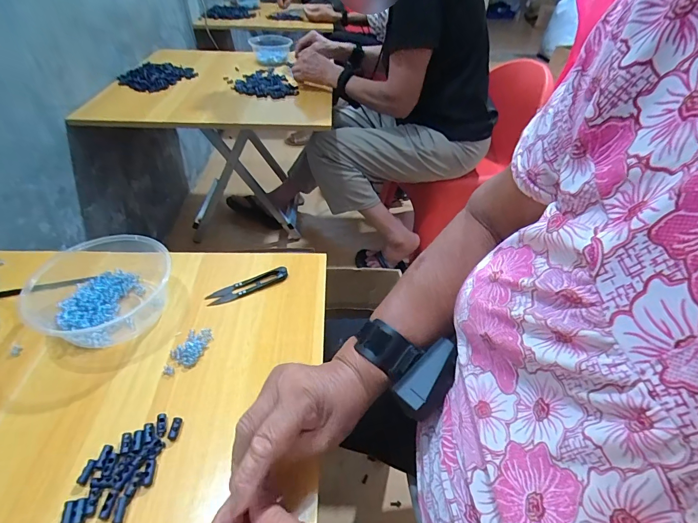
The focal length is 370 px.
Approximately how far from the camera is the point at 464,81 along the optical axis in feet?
3.039

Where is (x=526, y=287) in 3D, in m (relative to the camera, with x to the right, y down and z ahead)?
(0.103, 0.015, 0.217)

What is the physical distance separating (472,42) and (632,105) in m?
0.822

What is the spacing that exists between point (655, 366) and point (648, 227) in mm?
58

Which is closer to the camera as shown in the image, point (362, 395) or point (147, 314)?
point (362, 395)

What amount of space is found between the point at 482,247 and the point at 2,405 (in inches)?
18.68

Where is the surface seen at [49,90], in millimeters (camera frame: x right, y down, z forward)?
(-605, -346, 750)

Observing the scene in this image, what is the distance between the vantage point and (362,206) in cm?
103.3

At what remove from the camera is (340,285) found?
2.889 feet

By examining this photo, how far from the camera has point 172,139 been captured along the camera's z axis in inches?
51.47

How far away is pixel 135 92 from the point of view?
90.6 centimetres

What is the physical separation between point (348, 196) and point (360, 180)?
0.053 meters

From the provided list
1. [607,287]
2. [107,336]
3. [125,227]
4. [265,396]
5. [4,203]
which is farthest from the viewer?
[125,227]

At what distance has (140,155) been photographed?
1.085m

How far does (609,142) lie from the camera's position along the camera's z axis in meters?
0.198

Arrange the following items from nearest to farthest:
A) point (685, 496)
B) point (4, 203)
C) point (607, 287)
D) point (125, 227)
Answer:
point (685, 496) < point (607, 287) < point (4, 203) < point (125, 227)

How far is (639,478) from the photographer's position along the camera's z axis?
0.483 ft

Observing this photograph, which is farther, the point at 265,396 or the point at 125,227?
the point at 125,227

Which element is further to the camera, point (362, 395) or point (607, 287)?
point (362, 395)

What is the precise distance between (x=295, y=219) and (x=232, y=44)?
873 millimetres

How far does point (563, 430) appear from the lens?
18.8 centimetres

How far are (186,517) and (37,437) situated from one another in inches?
6.32

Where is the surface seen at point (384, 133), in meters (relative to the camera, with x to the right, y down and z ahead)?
(0.091, -0.326, 0.946)
